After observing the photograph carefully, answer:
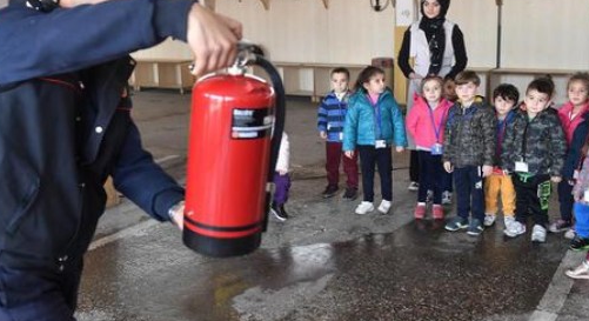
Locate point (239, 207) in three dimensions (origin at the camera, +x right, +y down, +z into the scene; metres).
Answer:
(-0.15, 0.13, 1.78)

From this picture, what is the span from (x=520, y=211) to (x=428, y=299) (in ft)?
4.68

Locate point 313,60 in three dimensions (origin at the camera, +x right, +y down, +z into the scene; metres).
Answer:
(0.37, -1.95, 12.67)

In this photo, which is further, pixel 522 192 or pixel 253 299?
pixel 522 192

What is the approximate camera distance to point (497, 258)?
173 inches

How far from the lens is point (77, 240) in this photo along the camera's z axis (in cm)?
186

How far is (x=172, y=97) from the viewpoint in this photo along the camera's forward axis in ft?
45.1

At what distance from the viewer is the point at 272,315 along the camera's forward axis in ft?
12.0

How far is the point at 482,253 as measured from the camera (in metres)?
4.48

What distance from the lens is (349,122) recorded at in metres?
5.48

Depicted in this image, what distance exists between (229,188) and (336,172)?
432cm

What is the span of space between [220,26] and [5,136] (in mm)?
644

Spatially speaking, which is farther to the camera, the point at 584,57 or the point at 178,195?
the point at 584,57

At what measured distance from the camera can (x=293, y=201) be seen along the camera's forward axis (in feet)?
19.4

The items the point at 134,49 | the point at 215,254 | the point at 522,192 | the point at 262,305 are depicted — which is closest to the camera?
the point at 134,49

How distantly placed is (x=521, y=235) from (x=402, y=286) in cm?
128

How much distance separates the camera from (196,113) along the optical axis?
175 cm

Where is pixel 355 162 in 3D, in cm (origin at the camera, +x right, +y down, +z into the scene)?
(55, 2, 589)

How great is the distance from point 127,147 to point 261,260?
8.18 feet

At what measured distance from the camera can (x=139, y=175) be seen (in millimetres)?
2125

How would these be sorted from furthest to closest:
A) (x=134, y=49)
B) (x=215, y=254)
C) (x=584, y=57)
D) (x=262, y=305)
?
(x=584, y=57), (x=262, y=305), (x=215, y=254), (x=134, y=49)

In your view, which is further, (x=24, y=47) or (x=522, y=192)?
(x=522, y=192)

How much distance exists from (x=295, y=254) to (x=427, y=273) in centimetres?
93
